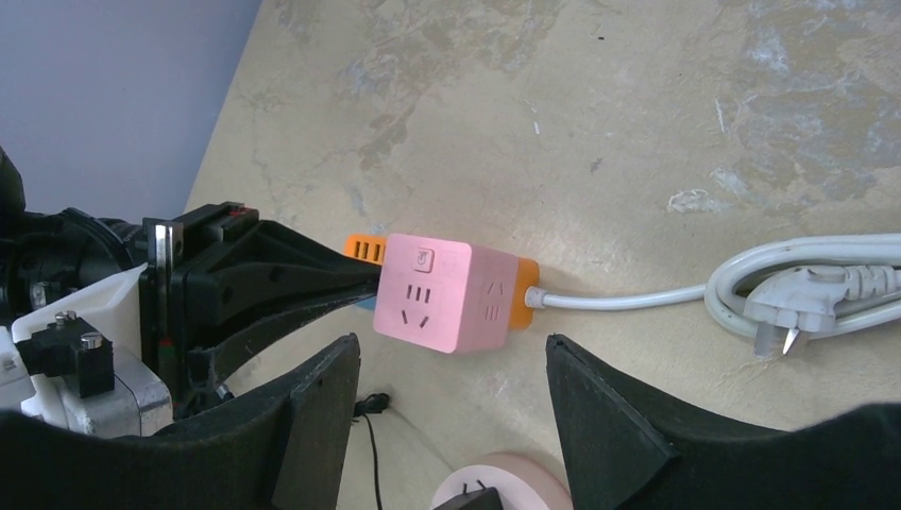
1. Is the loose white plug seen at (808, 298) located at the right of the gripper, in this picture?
Yes.
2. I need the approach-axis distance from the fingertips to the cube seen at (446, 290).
Close to 7.4 centimeters.
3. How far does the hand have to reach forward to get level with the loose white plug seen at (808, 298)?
4.3 centimeters forward.
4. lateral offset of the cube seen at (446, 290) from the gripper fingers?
Approximately 0.4 centimeters left.
